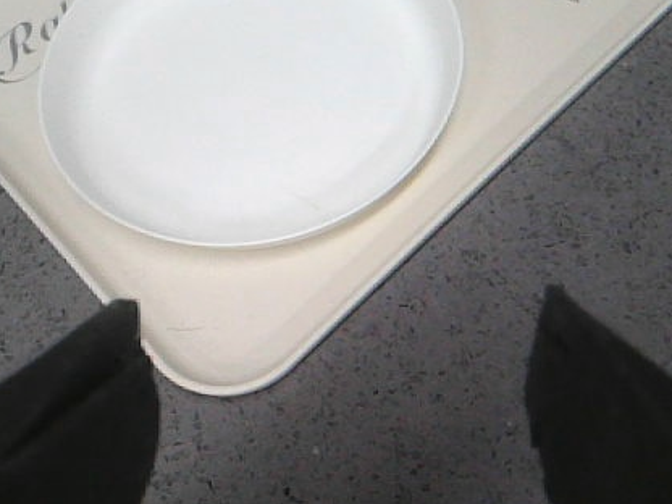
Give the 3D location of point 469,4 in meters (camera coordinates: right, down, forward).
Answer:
(0.063, -0.117, 0.365)

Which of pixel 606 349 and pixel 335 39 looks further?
pixel 335 39

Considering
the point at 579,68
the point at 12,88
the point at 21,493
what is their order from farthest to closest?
the point at 12,88 > the point at 579,68 > the point at 21,493

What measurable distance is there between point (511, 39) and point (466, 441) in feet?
0.59

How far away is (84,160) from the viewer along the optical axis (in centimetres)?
34.0

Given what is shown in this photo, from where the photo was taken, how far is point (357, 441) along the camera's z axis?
11.19 inches

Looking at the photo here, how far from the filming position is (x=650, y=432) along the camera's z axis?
0.274ft

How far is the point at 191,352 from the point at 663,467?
240mm

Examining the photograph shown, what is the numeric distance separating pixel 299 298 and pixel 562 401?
8.27 inches

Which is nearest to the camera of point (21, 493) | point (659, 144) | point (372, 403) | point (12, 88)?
point (21, 493)

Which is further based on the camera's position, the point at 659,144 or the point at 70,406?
the point at 659,144

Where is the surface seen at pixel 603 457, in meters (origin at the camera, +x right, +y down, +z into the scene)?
(0.031, 0.023, 0.094)

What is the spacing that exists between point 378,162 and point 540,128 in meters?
0.07

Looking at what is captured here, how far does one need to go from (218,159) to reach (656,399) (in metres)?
0.27

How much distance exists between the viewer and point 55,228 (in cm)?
33.2

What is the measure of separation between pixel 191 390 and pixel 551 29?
22.1 cm

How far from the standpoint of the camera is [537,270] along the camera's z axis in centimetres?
30.4

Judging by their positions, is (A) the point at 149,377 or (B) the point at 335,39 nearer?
(A) the point at 149,377

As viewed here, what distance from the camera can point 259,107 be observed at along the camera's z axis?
350mm

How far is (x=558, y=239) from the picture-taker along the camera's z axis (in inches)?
12.14

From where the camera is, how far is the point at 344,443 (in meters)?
0.28

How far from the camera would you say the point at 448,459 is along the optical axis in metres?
0.28

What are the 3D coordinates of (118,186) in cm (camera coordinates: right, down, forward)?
(-9.2, -2.8, 33.6)
